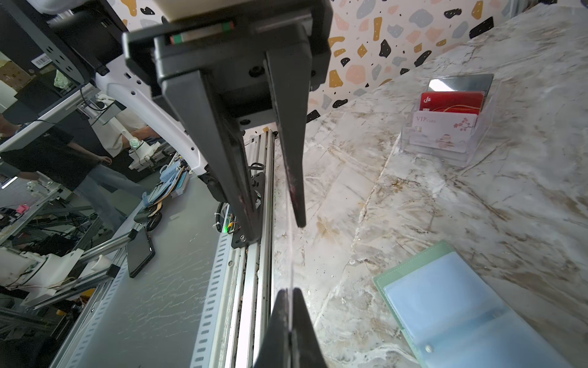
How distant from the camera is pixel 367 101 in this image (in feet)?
1.82

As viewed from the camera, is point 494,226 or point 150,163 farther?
point 150,163

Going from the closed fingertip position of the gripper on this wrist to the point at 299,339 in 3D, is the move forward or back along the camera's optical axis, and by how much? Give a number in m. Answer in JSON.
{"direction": "back", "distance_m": 0.029}

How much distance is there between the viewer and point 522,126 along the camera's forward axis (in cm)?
31.6

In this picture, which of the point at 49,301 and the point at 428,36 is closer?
the point at 428,36

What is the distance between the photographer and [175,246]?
1.784ft

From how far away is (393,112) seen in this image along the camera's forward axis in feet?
1.56

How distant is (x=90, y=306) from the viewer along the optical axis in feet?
1.81

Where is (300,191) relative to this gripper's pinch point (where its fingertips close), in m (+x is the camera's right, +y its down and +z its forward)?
(0.007, -0.046, 0.008)

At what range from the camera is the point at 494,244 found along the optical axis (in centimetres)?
24.4

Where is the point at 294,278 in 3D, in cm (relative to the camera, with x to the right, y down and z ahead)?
(0.8, 14.7, 33.3)

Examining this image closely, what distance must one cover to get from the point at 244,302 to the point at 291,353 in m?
0.33

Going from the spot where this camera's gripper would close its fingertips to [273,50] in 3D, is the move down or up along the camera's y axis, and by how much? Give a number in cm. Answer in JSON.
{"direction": "up", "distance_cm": 10.5}

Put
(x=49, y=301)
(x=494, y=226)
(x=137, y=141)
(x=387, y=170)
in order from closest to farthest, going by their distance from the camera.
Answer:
(x=494, y=226) → (x=387, y=170) → (x=49, y=301) → (x=137, y=141)

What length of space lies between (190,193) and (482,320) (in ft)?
2.38

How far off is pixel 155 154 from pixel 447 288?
4.370 feet

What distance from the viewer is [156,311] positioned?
1.406 feet

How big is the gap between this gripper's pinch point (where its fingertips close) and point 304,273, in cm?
25.4

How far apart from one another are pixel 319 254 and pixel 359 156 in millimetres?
214

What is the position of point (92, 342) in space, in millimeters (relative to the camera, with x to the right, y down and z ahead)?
(-440, 336, 461)

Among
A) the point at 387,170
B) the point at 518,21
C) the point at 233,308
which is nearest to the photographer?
the point at 233,308

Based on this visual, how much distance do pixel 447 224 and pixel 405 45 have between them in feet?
1.69

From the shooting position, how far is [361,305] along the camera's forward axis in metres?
0.27

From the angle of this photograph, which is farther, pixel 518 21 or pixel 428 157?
pixel 518 21

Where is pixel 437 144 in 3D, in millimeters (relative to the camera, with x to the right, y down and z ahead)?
(252, -59, 351)

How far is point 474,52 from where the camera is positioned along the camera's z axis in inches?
18.61

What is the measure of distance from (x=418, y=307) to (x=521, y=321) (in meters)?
0.08
